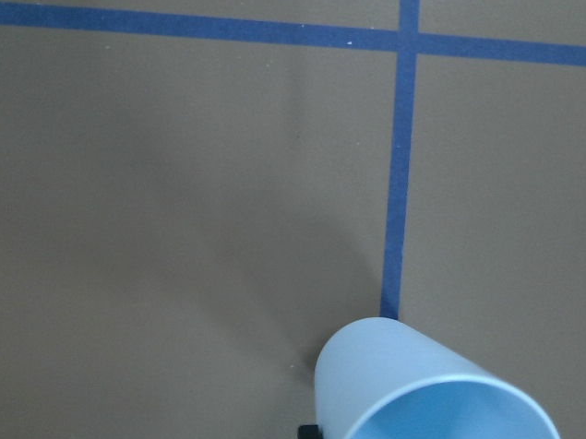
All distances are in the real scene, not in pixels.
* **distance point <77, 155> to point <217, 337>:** 11.0 cm.
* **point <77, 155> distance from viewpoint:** 20.0 cm.
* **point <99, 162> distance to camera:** 20.1 cm.
